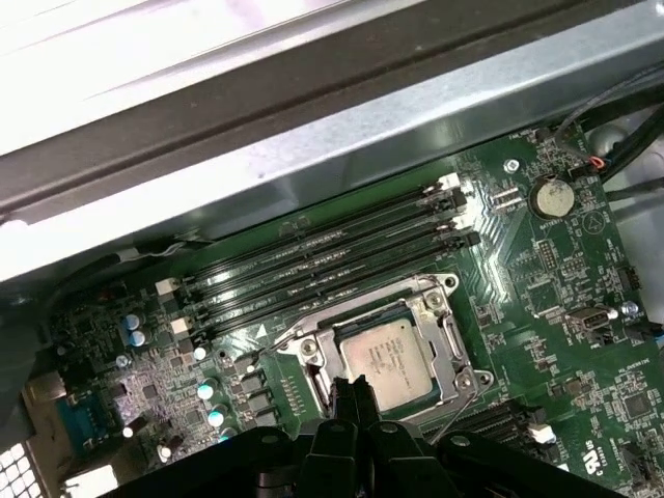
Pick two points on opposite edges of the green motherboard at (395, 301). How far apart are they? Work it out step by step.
Physical size ~ 28.9 cm
Opposite edges: (104, 284), (644, 317)
Size in pixels = sqrt((644 - 104)**2 + (317 - 284)**2) = 541 px
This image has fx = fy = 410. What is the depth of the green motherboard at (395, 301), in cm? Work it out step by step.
Depth = focal length * physical size / size in pixels = 410 * 28.9 / 541 = 21.9 cm
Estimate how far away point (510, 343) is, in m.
0.22
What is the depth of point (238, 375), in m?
0.21
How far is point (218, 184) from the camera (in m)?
0.07
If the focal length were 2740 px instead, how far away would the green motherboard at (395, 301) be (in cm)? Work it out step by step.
Depth = focal length * physical size / size in pixels = 2740 * 28.9 / 541 = 146.4 cm
